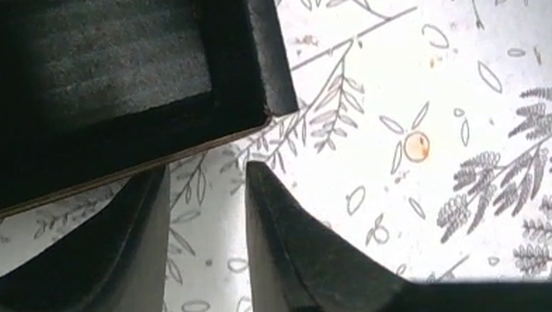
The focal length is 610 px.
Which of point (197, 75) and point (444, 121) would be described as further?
point (444, 121)

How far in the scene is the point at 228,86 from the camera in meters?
0.151

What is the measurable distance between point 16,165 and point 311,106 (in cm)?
7.9

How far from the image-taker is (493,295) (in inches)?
1.42

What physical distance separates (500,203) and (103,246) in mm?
149

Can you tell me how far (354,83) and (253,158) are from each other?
0.037m

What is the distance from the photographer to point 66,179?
0.133m

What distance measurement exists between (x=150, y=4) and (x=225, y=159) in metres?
0.044

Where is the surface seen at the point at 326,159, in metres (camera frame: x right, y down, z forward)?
(0.014, 0.001, 0.173)

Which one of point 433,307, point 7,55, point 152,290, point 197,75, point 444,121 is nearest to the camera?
point 433,307

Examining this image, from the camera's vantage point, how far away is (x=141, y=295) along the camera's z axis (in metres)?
0.095

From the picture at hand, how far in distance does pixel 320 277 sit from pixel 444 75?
123 millimetres

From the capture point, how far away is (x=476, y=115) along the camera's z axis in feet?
0.640

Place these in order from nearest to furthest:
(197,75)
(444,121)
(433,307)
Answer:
1. (433,307)
2. (197,75)
3. (444,121)

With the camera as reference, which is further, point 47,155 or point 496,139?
point 496,139

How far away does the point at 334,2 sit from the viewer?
169 mm

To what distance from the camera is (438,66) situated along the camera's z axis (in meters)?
0.187

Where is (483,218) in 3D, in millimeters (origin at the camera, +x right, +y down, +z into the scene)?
(65, 19, 201)

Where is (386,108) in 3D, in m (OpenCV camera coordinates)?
(0.032, -0.014, 0.180)

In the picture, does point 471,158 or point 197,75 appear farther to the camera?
point 471,158

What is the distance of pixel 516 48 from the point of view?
19.9 cm

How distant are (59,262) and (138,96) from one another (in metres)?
0.070

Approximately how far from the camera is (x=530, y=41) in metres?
0.202
